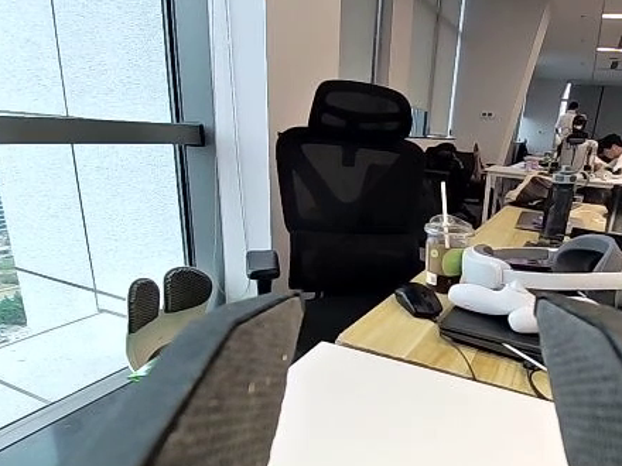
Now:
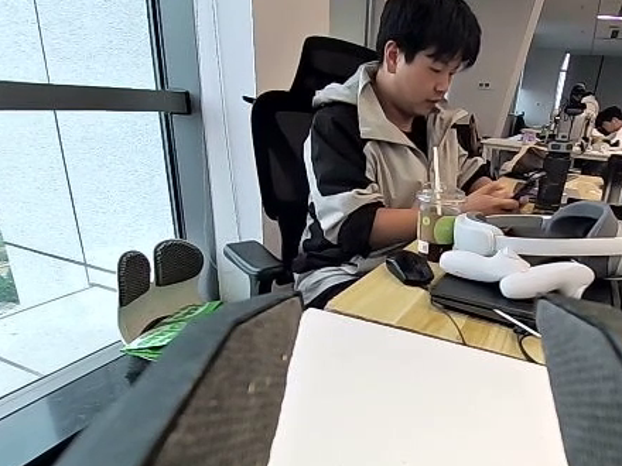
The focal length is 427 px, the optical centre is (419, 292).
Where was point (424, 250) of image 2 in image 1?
[433, 282]
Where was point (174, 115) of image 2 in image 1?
[188, 146]
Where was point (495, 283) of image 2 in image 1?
[504, 316]
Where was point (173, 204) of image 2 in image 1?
[184, 232]
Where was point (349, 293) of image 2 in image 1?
[359, 325]
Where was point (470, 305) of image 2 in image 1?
[478, 339]
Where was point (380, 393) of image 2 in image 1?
[393, 430]
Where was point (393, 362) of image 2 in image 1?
[404, 398]
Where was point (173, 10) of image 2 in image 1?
[189, 48]
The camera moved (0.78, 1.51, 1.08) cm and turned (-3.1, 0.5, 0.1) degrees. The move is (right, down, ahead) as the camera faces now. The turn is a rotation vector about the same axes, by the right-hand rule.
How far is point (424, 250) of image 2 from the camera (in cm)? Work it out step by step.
In image 1: (433, 282)
Lens distortion: small
Corrected for the turn = (433, 282) rotated by (3.1, -0.5, -0.1) degrees = (429, 259)
Disparity in y = 259 - 250 = 9 px, too small to triangulate
Depth by eye: about 80.2 cm
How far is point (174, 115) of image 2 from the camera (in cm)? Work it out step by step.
In image 1: (188, 146)
Lens distortion: small
Corrected for the turn = (188, 146) rotated by (3.1, -0.5, -0.1) degrees = (178, 119)
Disparity in x = 178 - 174 = 4 px, too small to triangulate
Depth by eye: about 148.7 cm
